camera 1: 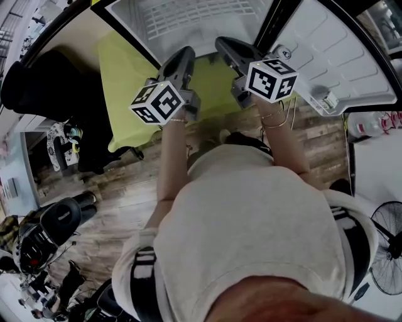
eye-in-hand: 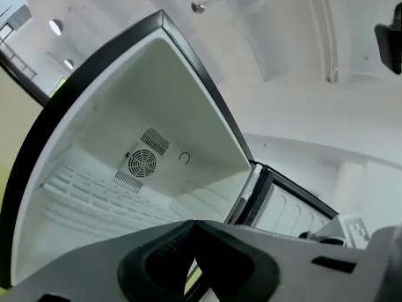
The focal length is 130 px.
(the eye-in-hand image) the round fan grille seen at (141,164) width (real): 7.7 centimetres
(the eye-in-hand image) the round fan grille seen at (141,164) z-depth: 35.8 centimetres
